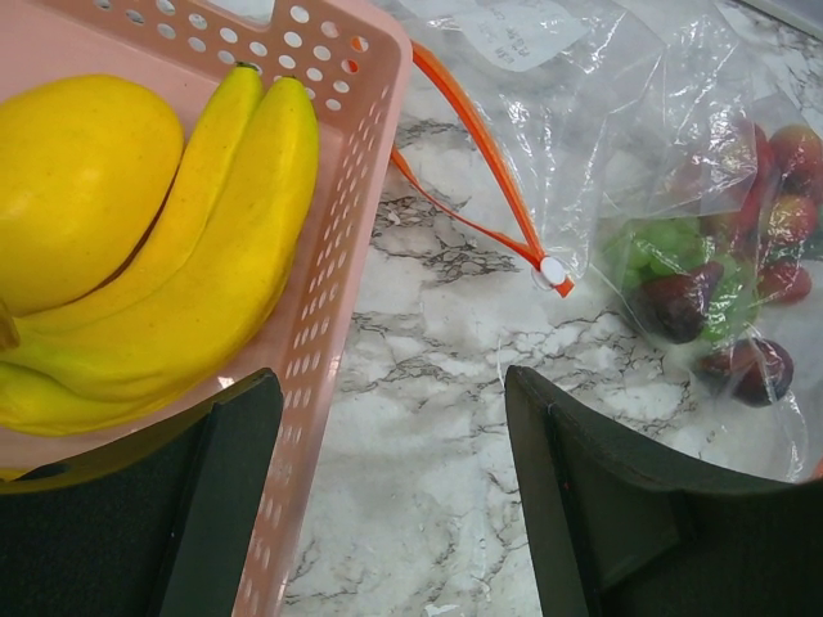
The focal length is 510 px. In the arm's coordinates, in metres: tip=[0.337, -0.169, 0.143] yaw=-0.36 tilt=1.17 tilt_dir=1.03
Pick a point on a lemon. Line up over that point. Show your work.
Lemon: pixel (71, 180)
Going straight down, the gripper lands at: (305, 408)
Offset right in the image ~ -0.105 m
Offset up in the image ~ 0.078 m
Image right, in the arm's axes = (cos(yaw), sin(yaw)) = (cos(-0.36), sin(-0.36)) = (0.936, -0.352)
Image up, in the arm's axes = (-sin(yaw), cos(yaw)) = (0.352, 0.936)
Move = offset right * image right + offset up * image up = -0.105 * (0.936, -0.352) + 0.078 * (0.352, 0.936) = (-0.071, 0.110) m
Goal = tip + move = (0.337, -0.169) + (-0.071, 0.110) = (0.266, -0.059) m
Distance to move = sqrt((-0.071)**2 + 0.110**2) = 0.131 m
Lined up already (within 0.02 m)? 0.131 >= 0.02, so no
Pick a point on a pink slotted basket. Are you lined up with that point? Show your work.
Pink slotted basket: pixel (347, 219)
Going straight down, the gripper lands at: (305, 408)
Offset right in the image ~ 0.002 m
Offset up in the image ~ 0.080 m
Image right, in the arm's axes = (cos(yaw), sin(yaw)) = (cos(-0.36), sin(-0.36)) = (0.936, -0.352)
Image up, in the arm's axes = (-sin(yaw), cos(yaw)) = (0.352, 0.936)
Move = offset right * image right + offset up * image up = 0.002 * (0.936, -0.352) + 0.080 * (0.352, 0.936) = (0.030, 0.074) m
Goal = tip + move = (0.337, -0.169) + (0.030, 0.074) = (0.367, -0.095) m
Distance to move = sqrt(0.030**2 + 0.074**2) = 0.080 m
Lined up (within 0.02 m)? 0.080 >= 0.02, so no
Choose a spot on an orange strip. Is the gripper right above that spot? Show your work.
Orange strip: pixel (504, 175)
Going straight down, the gripper lands at: (305, 408)
Offset right in the image ~ 0.080 m
Offset up in the image ~ 0.114 m
Image right, in the arm's axes = (cos(yaw), sin(yaw)) = (cos(-0.36), sin(-0.36)) = (0.936, -0.352)
Image up, in the arm's axes = (-sin(yaw), cos(yaw)) = (0.352, 0.936)
Move = offset right * image right + offset up * image up = 0.080 * (0.936, -0.352) + 0.114 * (0.352, 0.936) = (0.115, 0.079) m
Goal = tip + move = (0.337, -0.169) + (0.115, 0.079) = (0.452, -0.090) m
Distance to move = sqrt(0.115**2 + 0.079**2) = 0.140 m
Lined up (within 0.02 m)? 0.140 >= 0.02, so no
